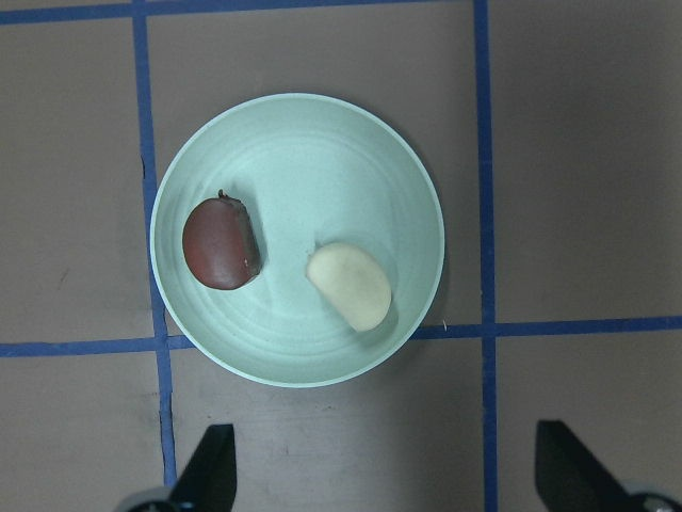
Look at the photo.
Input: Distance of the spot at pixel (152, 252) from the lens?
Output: 0.336 m
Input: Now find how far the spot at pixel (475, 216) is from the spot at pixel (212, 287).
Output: 0.191 m
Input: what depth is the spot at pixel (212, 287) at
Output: 0.326 m
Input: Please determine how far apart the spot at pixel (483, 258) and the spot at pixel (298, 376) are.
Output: 0.157 m
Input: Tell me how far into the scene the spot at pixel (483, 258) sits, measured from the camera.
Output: 0.359 m
